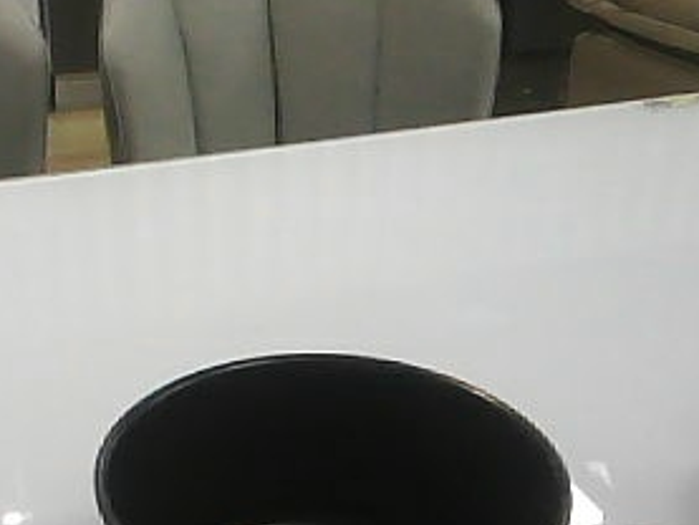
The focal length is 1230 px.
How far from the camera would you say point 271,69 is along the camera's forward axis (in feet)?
4.92

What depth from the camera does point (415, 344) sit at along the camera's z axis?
0.73 m

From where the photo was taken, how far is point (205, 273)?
2.626 ft

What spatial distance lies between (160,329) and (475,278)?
8.39 inches

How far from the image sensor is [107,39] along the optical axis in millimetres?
1309

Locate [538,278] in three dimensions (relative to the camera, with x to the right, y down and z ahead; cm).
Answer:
(12.1, 1.1, 81.6)

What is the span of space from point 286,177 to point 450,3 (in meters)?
0.58

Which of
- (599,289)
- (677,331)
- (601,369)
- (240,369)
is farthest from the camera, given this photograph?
(599,289)

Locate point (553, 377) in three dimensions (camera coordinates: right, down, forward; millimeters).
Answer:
(112, 64, 695)

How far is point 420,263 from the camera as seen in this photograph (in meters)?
0.83

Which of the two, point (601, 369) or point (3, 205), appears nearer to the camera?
point (601, 369)

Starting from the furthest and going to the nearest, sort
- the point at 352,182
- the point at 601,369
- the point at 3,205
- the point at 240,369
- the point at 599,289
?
1. the point at 352,182
2. the point at 3,205
3. the point at 599,289
4. the point at 601,369
5. the point at 240,369

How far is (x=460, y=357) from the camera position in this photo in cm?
71.2

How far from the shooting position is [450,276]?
814 millimetres

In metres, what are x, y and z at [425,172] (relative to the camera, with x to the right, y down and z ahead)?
(0.058, -0.070, 0.985)

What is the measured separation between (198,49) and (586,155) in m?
0.56

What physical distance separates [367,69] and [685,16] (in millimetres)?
596

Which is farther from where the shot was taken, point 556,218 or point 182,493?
point 556,218

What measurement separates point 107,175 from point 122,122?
38.1cm

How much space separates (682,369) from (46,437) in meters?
0.35

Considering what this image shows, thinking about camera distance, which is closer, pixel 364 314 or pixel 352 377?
pixel 352 377

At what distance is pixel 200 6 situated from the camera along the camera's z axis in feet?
4.68

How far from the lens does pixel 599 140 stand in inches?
42.14
